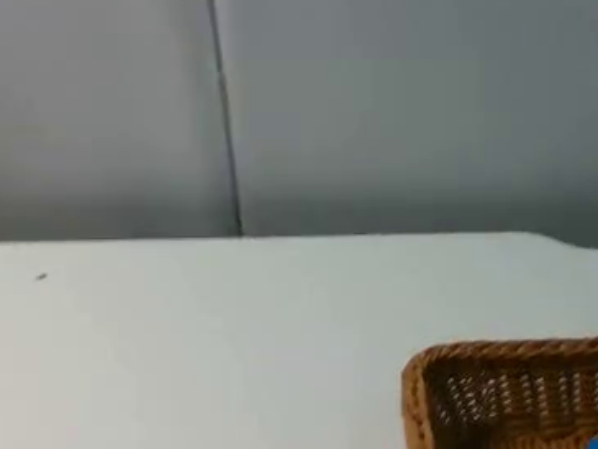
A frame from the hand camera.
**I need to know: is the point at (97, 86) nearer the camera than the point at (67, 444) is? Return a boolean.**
False

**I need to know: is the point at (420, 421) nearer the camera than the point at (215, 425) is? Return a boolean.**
True

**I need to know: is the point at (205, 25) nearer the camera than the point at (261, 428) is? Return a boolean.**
False

